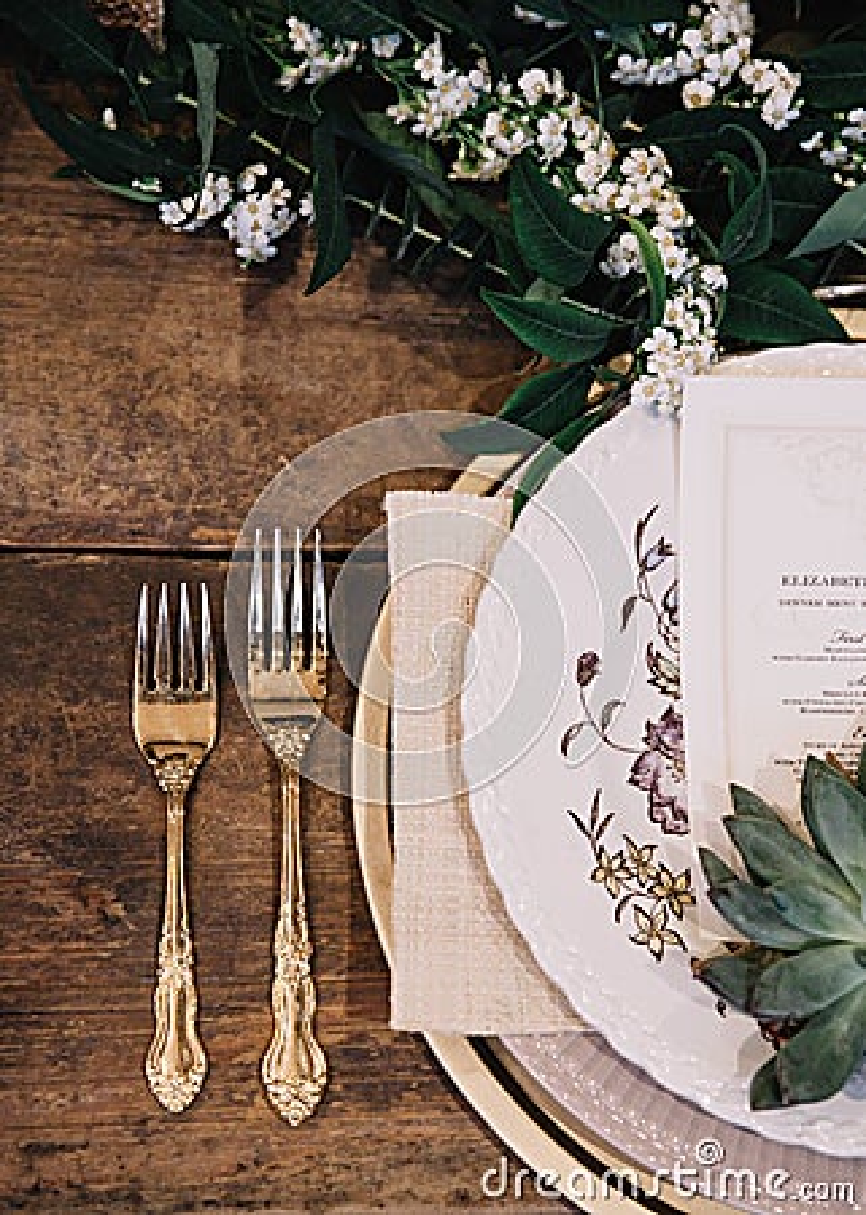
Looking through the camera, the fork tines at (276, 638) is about 0.861 meters away.
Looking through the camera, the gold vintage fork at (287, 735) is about 0.857 meters away.
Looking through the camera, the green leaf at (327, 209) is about 0.872 meters away.
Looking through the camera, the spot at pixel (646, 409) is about 0.859 meters away.
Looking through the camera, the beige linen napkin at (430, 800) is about 0.840 meters away.
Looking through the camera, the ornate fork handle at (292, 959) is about 0.840 meters away.
